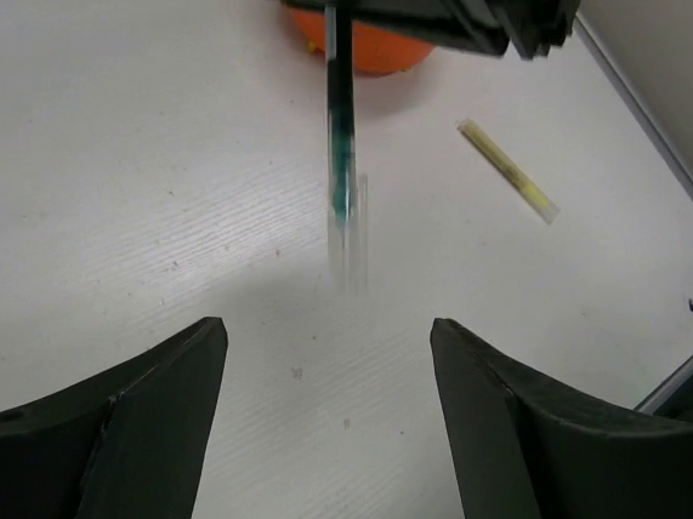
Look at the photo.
Q: Report the point-to-point distance between the yellow marker at column 509, row 170 and the round orange holder at column 367, row 45. (in inches) Leave out the unit.
A: 6.6
Q: Report the point-to-point distance between the spot at column 168, row 295 and the spot at column 484, row 392. (in inches) Leave out the unit.
A: 9.8
Q: Report the point-to-point distance between the spot at column 262, row 97 and the spot at column 146, row 332. (in inches) Leave out the unit.
A: 7.9
Q: Report the point-to-point distance between the spot at column 249, row 57 and the spot at column 500, row 70. (in inches) Leave out the unit.
A: 9.9
Q: Given the round orange holder at column 367, row 45 and the yellow marker at column 509, row 170, return the one farther from the camera.
A: yellow marker
Q: Need depth of the spot at column 273, row 199 from the camera. (in inches) Leave out the unit.
A: 13.6
Q: From the camera, how far is the spot at column 168, row 295? (in inches) Leave out the unit.
A: 11.7
